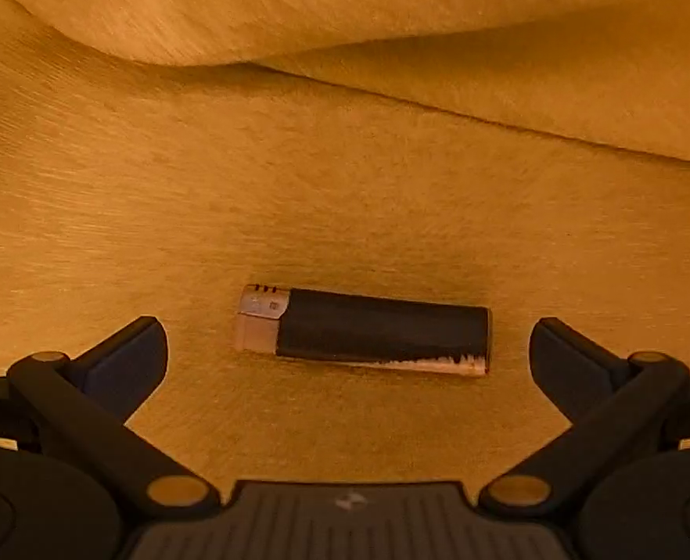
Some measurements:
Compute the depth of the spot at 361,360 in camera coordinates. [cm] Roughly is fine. 18 centimetres
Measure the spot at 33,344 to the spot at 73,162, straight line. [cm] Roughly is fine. 7 centimetres
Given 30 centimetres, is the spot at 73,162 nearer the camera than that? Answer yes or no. yes
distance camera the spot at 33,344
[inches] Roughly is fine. 7 inches
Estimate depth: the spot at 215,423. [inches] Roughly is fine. 7 inches
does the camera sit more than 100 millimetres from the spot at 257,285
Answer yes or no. yes
